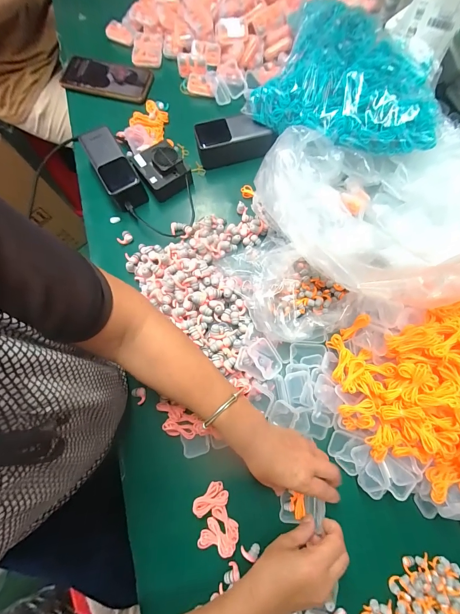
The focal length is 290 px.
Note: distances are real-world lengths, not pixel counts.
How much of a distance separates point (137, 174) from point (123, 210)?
0.063 metres

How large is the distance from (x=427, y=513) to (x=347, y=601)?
158 millimetres

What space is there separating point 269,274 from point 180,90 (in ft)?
1.451

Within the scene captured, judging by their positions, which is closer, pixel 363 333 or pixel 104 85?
pixel 363 333

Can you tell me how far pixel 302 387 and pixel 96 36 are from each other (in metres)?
0.779

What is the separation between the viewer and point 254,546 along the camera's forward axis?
1.208 ft

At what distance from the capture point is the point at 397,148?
42.3 cm

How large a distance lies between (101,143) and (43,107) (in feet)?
1.700

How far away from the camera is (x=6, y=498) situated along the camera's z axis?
230 mm

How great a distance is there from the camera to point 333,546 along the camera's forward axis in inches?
11.69

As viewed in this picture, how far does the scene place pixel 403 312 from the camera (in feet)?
1.219

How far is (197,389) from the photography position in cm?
31.2

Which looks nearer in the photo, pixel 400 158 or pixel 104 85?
pixel 400 158

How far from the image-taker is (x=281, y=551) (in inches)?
12.08

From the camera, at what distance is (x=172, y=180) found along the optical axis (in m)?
0.497

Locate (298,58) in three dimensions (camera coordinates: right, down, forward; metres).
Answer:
(0.107, -0.372, 0.444)

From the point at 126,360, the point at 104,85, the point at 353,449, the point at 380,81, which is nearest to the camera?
the point at 126,360

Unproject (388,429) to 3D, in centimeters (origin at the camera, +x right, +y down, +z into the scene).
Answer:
(20.3, 15.7, 34.5)

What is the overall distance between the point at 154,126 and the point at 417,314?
1.760ft

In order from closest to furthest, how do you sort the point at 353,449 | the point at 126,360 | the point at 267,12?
the point at 126,360 → the point at 353,449 → the point at 267,12

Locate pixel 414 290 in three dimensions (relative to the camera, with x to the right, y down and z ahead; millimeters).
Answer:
(211, -18, 312)

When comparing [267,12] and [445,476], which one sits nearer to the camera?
[445,476]

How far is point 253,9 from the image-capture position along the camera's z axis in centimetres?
52.4
